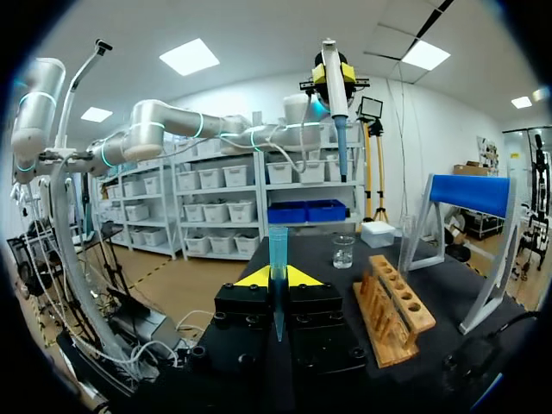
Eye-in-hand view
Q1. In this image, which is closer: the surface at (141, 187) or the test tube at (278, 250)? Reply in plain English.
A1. Of the surface at (141, 187) and the test tube at (278, 250), the shallower in depth is the test tube at (278, 250).

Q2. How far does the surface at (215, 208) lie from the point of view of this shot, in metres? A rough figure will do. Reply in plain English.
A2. Along the camera's viewing axis, the surface at (215, 208) is 2.06 m out.

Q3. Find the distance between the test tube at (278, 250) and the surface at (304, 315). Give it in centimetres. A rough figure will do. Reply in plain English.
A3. The direct distance between the test tube at (278, 250) and the surface at (304, 315) works out to 4 cm.

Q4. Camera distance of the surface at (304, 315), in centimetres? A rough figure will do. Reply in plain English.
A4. The distance between the lens and the surface at (304, 315) is 7 cm.

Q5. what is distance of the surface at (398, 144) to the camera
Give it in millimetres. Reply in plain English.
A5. The surface at (398, 144) sits 2197 mm from the camera.

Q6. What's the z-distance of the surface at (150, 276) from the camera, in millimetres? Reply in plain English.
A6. The surface at (150, 276) has a depth from the camera of 1704 mm.

